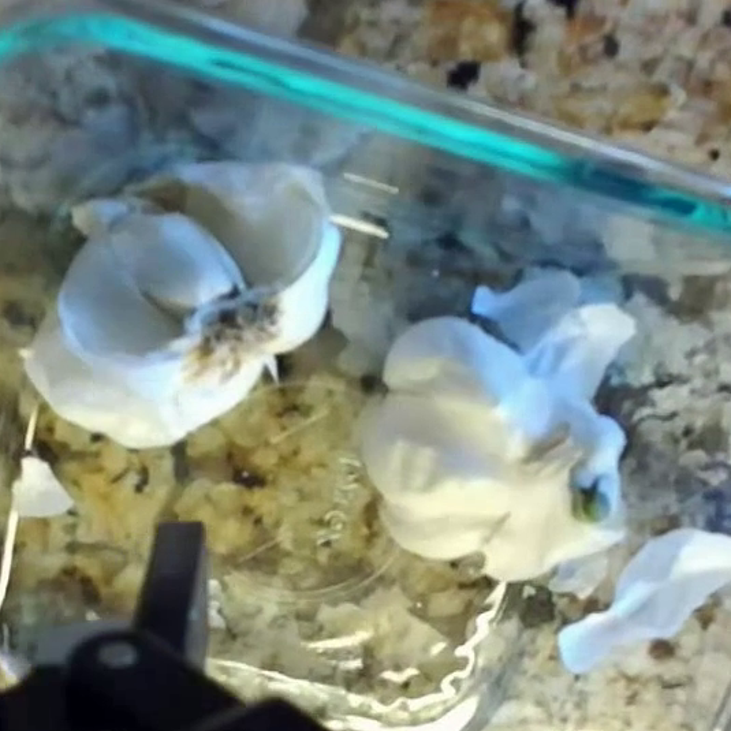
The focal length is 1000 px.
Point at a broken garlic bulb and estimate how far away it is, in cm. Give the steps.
Position in the image: (492, 448)
Edge pixels: (364, 417), (622, 431)
Apparent span = sqrt((622 - 364)^2 + (431 - 417)^2) = 258 px
Real span ≈ 4.7 cm
Distance from the camera = focal length * real span / apparent span = 1000 * 4.7 / 258 = 18.2 cm
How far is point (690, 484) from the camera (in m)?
0.230
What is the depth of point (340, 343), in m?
0.215
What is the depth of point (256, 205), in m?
0.179
